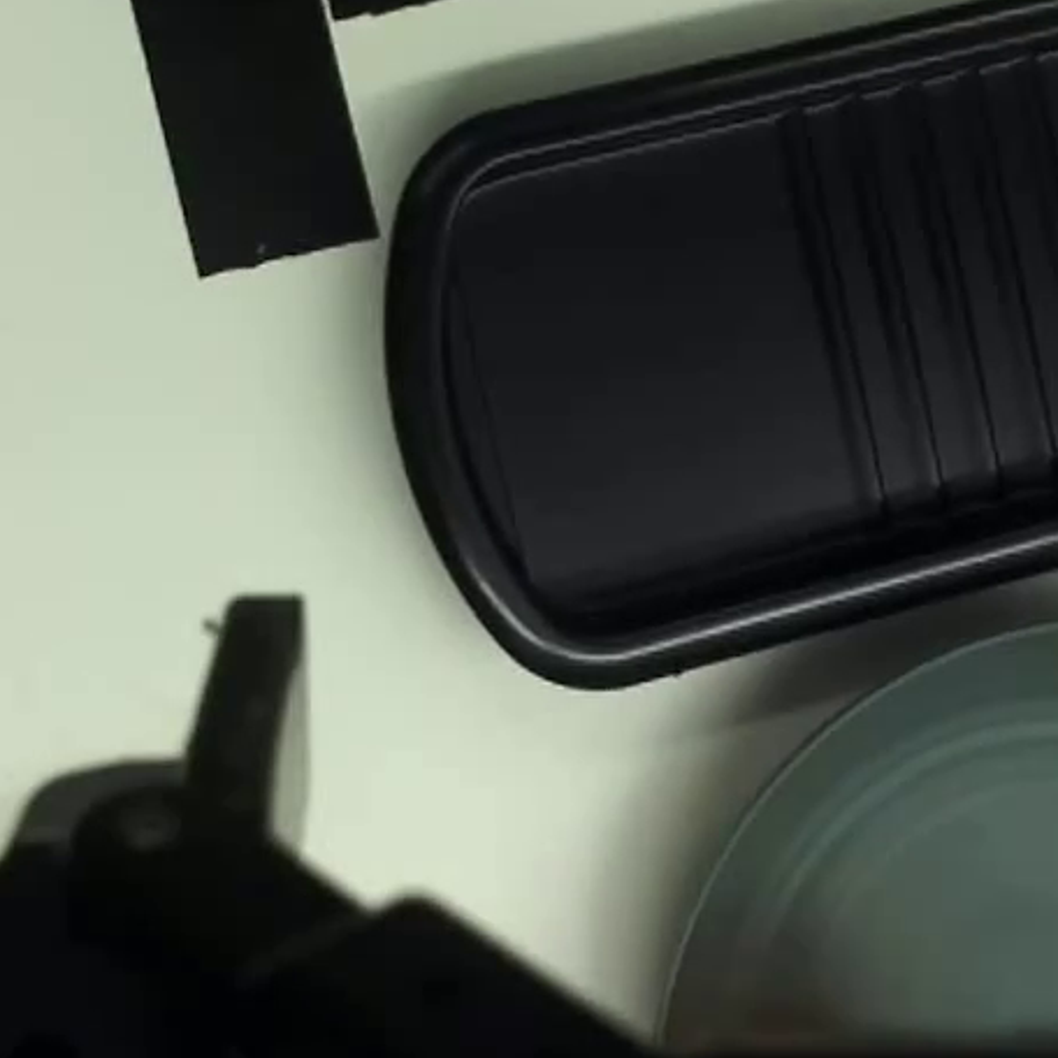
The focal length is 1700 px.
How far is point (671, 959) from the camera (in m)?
0.492
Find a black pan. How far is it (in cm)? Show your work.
Location: (655, 388)
Edge pixels: (788, 44), (917, 605)
Apparent size = sqrt((917 - 788)**2 + (605 - 44)**2) = 576 px
Real size ~ 15.8 cm
Distance = focal length * real size / apparent size = 1700 * 15.8 / 576 = 46.6 cm
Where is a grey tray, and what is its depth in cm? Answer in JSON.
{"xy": [982, 850], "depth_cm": 49.8}
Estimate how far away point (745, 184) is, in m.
0.481
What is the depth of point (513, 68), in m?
0.476
